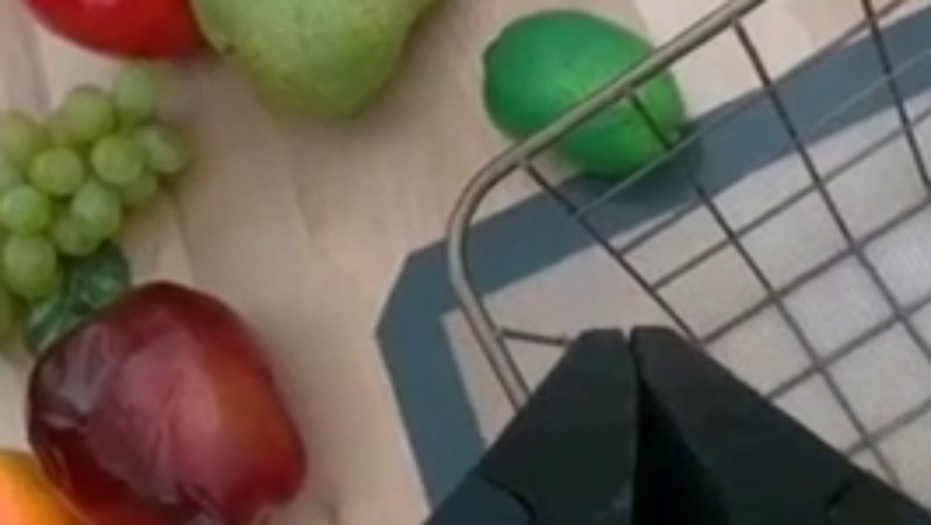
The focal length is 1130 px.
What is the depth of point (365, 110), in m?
0.416
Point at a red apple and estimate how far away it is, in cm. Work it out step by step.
Pixel: (162, 432)
Edge pixels: (69, 495), (265, 360)
Apparent size = √((265 - 69)² + (495 - 360)²) = 238 px
Actual size ≈ 7.1 cm
Depth = focal length × actual size / apparent size = 1130 × 7.1 / 238 = 33.7 cm
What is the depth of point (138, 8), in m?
0.401
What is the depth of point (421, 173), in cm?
40.2
